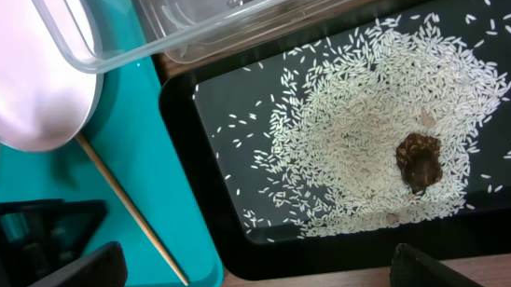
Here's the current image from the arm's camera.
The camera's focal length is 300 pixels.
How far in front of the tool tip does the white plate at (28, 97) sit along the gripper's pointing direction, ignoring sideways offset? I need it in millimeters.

227 millimeters.

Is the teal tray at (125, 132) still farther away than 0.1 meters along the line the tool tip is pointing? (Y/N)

Y.

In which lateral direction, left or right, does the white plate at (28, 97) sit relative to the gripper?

Left.

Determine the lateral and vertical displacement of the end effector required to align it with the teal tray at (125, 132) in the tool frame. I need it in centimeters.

Left by 13.1 centimeters, down by 3.8 centimeters.

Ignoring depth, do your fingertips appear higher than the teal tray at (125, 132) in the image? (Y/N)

N.

